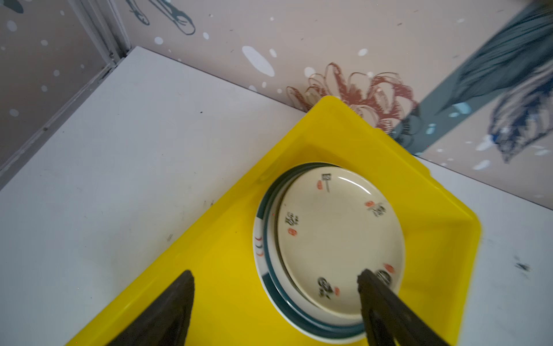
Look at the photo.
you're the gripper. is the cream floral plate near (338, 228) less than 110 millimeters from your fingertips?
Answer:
no
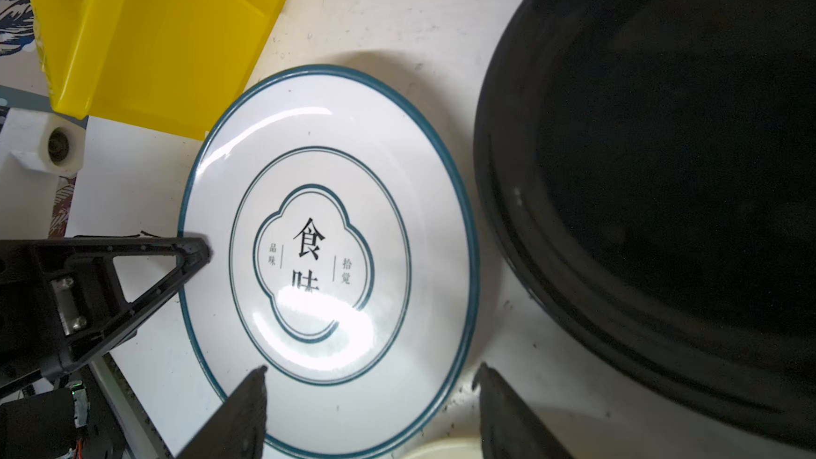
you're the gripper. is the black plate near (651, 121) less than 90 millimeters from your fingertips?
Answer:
no
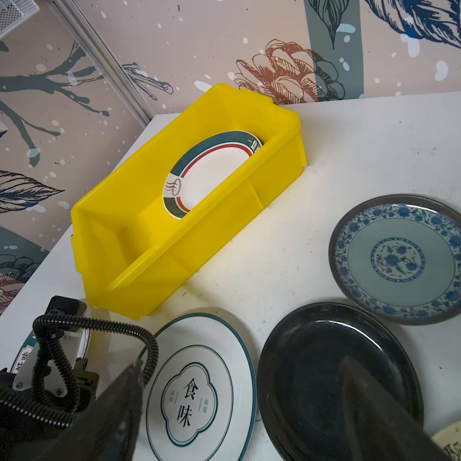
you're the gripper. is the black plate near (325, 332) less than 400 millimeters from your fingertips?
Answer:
yes
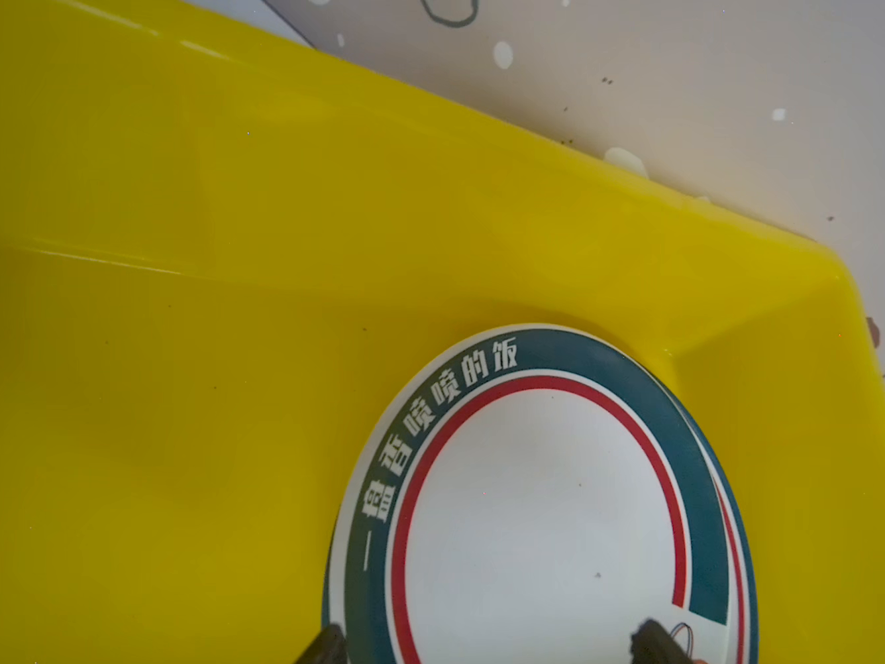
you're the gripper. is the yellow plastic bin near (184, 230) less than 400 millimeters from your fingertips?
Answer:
yes
